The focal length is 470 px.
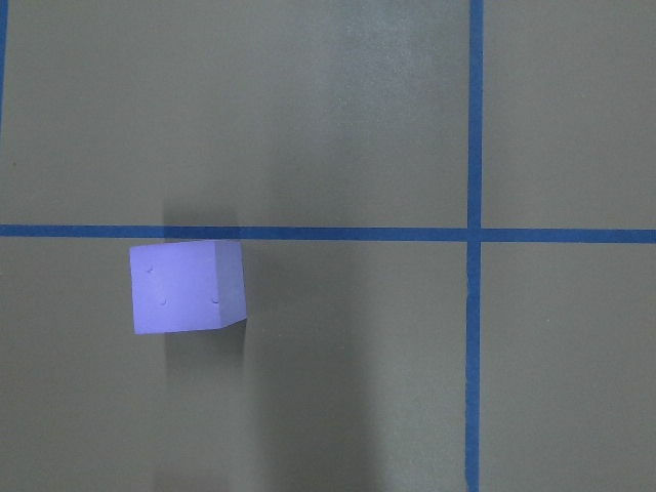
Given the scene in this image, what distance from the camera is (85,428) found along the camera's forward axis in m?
0.39

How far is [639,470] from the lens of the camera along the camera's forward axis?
1.116 feet

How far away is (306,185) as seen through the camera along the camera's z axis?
373mm

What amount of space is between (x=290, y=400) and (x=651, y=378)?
0.874 ft

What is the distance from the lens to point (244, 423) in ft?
1.22

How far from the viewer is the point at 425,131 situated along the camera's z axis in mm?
364

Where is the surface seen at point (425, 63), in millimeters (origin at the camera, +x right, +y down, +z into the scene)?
(76, -140, 366)

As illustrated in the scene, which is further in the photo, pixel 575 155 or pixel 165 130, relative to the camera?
pixel 165 130

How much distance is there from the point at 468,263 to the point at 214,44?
26.8cm

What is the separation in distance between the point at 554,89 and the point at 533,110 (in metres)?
0.02

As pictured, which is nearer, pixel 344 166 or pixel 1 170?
pixel 344 166

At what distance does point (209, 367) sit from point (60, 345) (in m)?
0.13

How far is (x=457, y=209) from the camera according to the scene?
1.180 ft

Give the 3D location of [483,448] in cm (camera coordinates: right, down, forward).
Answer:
(11.6, 15.3, 35.3)

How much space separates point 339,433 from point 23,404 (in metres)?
0.27

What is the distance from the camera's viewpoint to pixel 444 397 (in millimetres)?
357

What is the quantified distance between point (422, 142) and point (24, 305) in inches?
13.95

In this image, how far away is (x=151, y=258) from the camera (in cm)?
32.3

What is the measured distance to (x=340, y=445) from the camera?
1.195ft

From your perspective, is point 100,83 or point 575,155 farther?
point 100,83

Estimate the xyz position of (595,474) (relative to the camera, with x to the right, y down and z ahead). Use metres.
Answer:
(0.195, 0.168, 0.344)
